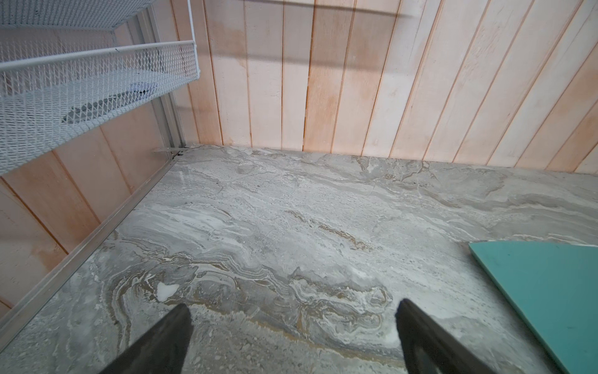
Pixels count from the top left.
Taking depth into account, what's the distance between the surface at <392, 248> and the surface at <434, 294>? Roughly is fine. Reply in plain English. A straight line from the surface at <392, 248> to the surface at <434, 294> would be 6cm long.
Which object lies further away from the lens, the surface at <392, 248> or the surface at <434, 294>? Reply in plain English. Between the surface at <434, 294> and the surface at <392, 248>, the one that lies farther from the camera is the surface at <392, 248>.
Depth reading at the surface at <261, 101>? Roughly is fine. Reply in plain English. Looking through the camera, the surface at <261, 101> is about 44cm away.
What margin of depth does the surface at <333, 160> have over the surface at <93, 57>? Roughly is fine. Reply in plain English. The difference in camera distance, the surface at <333, 160> minus the surface at <93, 57>, is 26cm.
